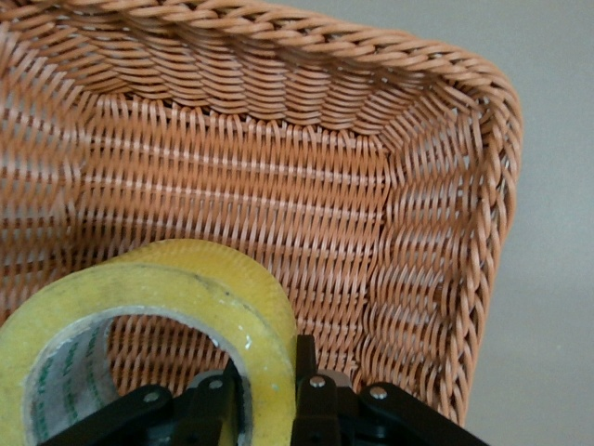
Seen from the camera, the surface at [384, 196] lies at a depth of 8 inches.
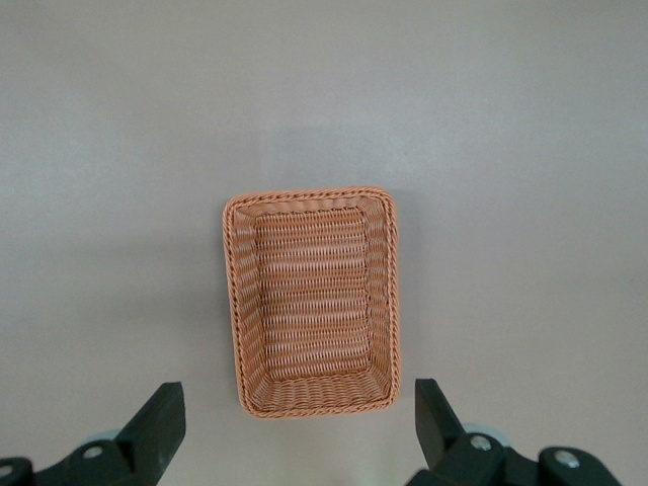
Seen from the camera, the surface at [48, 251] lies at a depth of 24 inches.
